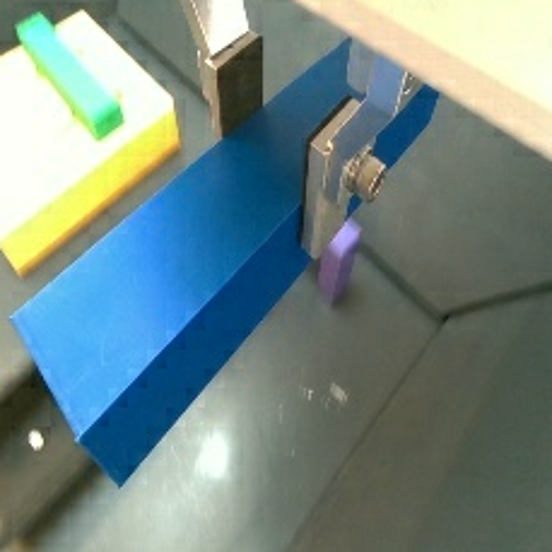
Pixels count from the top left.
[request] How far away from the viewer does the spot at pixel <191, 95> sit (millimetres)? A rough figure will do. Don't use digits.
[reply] Five hundred fifty-four millimetres
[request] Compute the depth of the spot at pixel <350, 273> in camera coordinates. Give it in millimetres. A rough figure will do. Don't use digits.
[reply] Four hundred twenty-six millimetres
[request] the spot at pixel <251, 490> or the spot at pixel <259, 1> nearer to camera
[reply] The spot at pixel <251, 490>
